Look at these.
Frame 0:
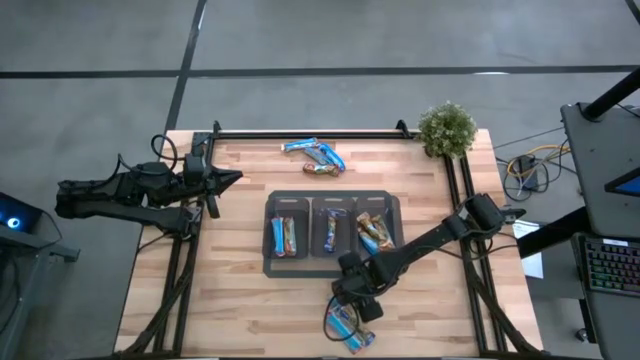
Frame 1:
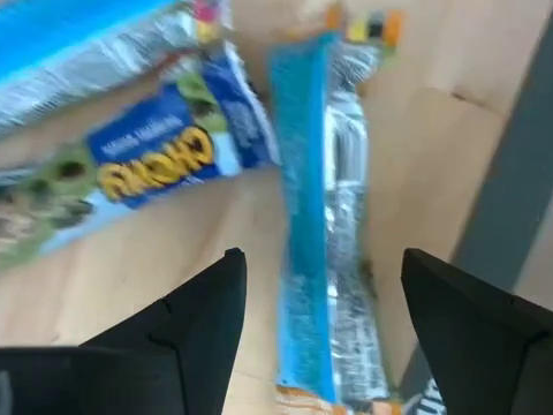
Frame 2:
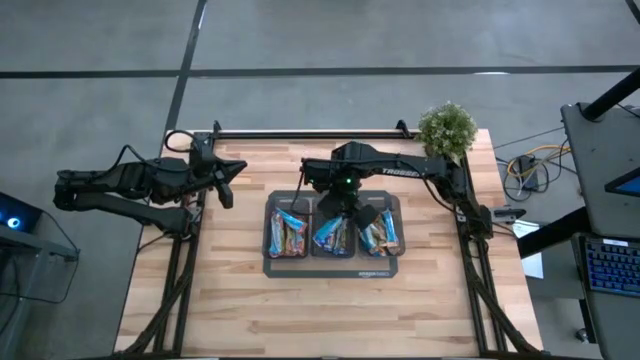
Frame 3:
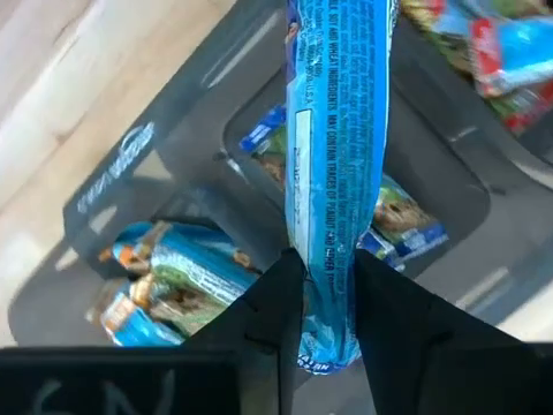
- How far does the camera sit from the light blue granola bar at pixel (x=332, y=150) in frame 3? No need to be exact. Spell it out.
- nine centimetres
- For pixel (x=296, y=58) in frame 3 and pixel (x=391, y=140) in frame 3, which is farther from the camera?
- pixel (x=391, y=140) in frame 3
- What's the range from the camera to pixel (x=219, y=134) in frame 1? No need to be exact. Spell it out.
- eleven centimetres
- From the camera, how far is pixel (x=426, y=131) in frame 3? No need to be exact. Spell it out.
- twenty-five centimetres
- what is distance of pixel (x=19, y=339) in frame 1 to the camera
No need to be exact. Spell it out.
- fourteen centimetres
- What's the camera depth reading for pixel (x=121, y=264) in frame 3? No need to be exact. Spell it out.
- twenty-seven centimetres
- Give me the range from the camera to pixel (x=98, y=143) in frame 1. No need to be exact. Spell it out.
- eleven centimetres
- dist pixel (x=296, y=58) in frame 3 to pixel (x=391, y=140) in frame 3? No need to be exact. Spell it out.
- seventeen centimetres
